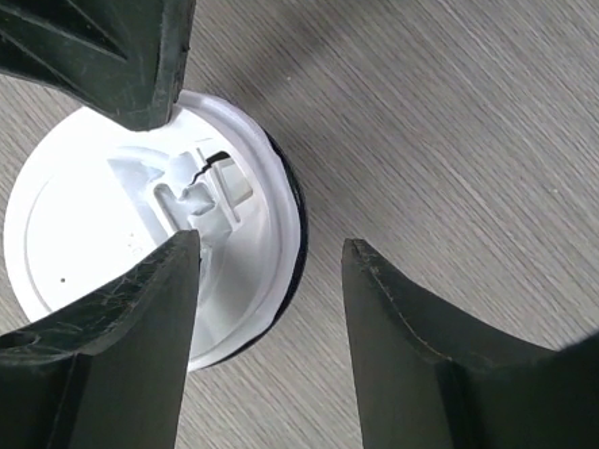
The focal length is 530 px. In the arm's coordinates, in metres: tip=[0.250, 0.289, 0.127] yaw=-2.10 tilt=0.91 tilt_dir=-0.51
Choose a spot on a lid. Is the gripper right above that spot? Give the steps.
Lid: at (115, 230)
Where the gripper would land: (268, 250)
Gap right in the picture ≈ -0.046 m
Gap up in the picture ≈ 0.005 m
Picture right, in the arm's axes = (cos(yaw), sin(yaw)) = (cos(-2.10), sin(-2.10)) = (-0.505, -0.863)
Picture up, in the arm's axes = (-sin(yaw), cos(yaw)) = (0.863, -0.505)
Move = gap right * picture right + gap up * picture up = -0.046 * (-0.505, -0.863) + 0.005 * (0.863, -0.505) = (0.028, 0.037) m
Goal = tip + move = (0.250, 0.289) + (0.028, 0.037) = (0.278, 0.326) m
Distance to move = sqrt(0.028^2 + 0.037^2) = 0.046 m
Lined up (within 0.02 m)? 0.046 >= 0.02, so no
